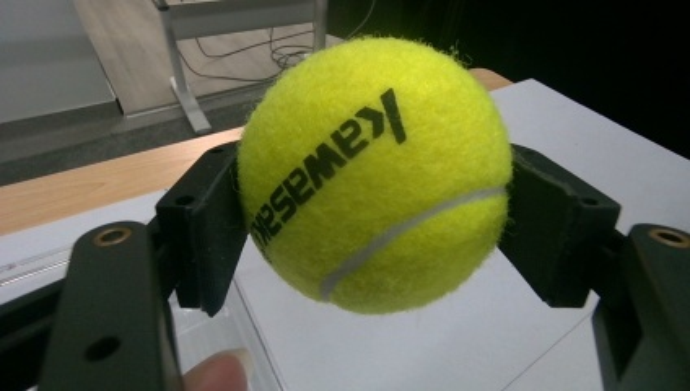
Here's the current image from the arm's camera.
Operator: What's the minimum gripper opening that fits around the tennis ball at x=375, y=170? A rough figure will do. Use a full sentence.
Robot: The width of the tennis ball at x=375, y=170 is 7 centimeters.
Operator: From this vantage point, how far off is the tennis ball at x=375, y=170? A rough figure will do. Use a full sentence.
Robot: From the lens, the tennis ball at x=375, y=170 is about 7 centimeters away.
